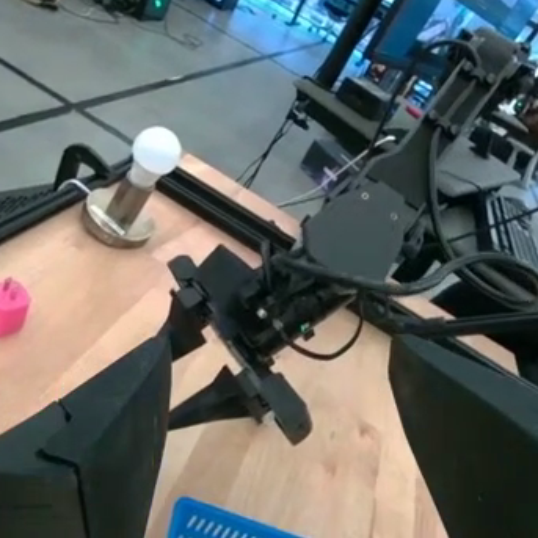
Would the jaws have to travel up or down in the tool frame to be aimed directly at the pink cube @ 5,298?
down
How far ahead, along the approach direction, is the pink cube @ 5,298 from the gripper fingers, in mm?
327
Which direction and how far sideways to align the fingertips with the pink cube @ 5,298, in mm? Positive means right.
-218
